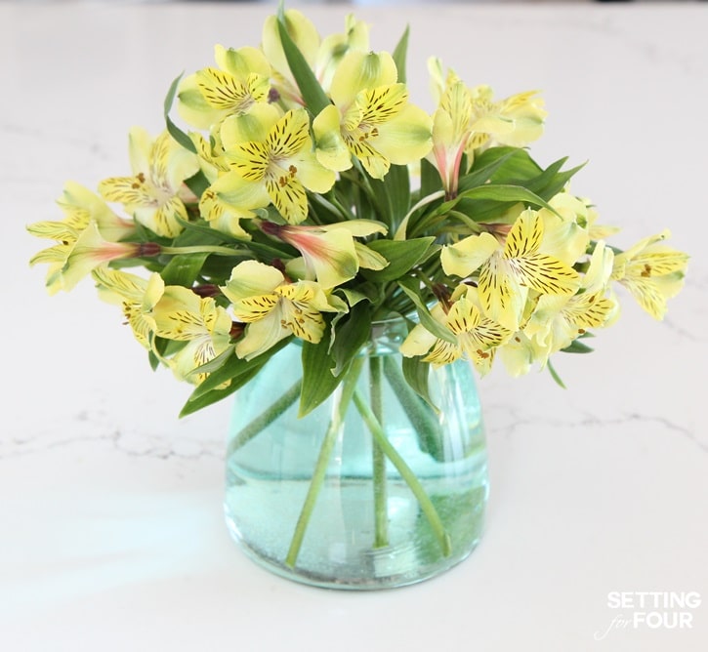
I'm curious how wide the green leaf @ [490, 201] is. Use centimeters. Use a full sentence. Measured across, the green leaf @ [490, 201] comes to 1.4 cm.
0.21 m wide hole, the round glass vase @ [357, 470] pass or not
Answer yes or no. Yes
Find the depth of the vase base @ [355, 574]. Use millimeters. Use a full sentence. The vase base @ [355, 574] has a depth from the camera of 839 mm.
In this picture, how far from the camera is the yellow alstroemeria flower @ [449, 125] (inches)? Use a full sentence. In camera coordinates, the yellow alstroemeria flower @ [449, 125] has a depth of 29.5 in.
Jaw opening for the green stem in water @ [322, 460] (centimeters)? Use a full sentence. A gripper closing on the green stem in water @ [322, 460] needs an opening of about 0.5 cm.
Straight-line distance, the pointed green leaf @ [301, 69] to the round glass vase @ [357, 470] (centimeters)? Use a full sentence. The distance from the pointed green leaf @ [301, 69] to the round glass vase @ [357, 470] is 18.8 cm.
